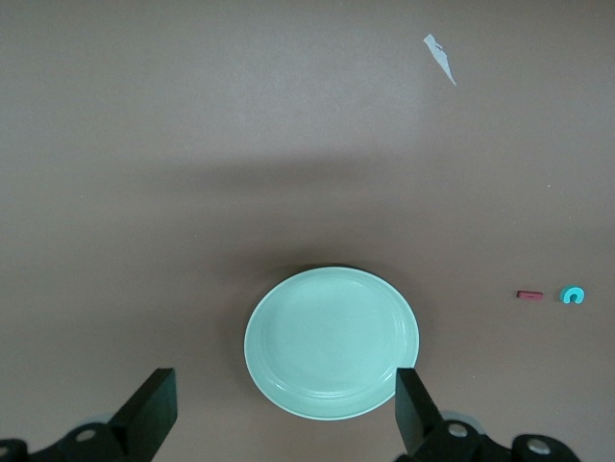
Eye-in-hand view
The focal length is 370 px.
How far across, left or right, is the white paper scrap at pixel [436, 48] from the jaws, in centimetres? It's 13.3 centimetres to the right.
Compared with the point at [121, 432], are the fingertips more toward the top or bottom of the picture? The fingertips are nearer the top of the picture than the point at [121, 432].
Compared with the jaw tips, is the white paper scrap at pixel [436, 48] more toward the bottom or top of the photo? The white paper scrap at pixel [436, 48] is closer to the top edge than the jaw tips.
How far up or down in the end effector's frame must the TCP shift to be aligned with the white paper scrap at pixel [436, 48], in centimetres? You'd move 22.6 centimetres up.
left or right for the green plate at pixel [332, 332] From what I can see, right.
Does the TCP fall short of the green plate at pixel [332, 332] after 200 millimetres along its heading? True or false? true
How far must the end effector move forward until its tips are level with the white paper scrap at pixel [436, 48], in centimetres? 21.7 centimetres ahead.
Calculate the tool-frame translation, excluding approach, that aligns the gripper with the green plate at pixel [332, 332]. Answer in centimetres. It's 3.5 centimetres to the right and 7.5 centimetres down in the gripper's frame.
